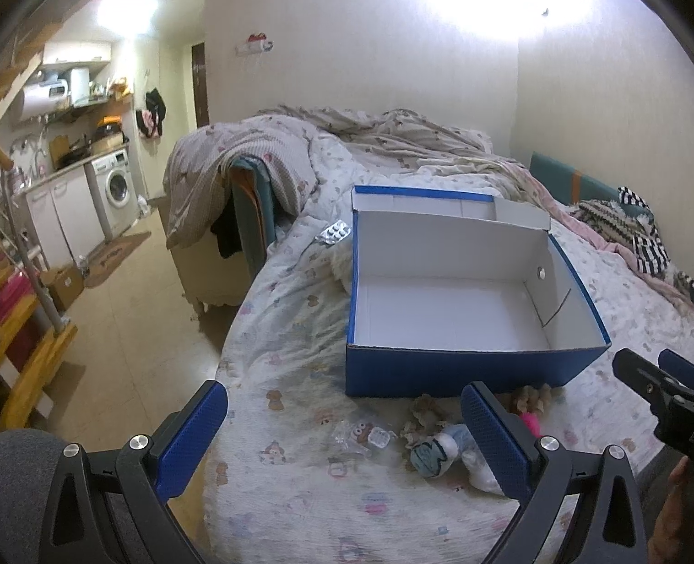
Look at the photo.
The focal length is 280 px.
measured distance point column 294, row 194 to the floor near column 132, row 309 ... 1.209 meters
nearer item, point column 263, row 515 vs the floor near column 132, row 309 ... point column 263, row 515
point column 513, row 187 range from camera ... 1.081 meters
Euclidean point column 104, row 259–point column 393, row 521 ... 2.614 meters
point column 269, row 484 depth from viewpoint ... 0.223 meters
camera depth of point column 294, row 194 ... 0.696 meters
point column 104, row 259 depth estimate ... 1.713 meters
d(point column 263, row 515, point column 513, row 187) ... 1.393 meters
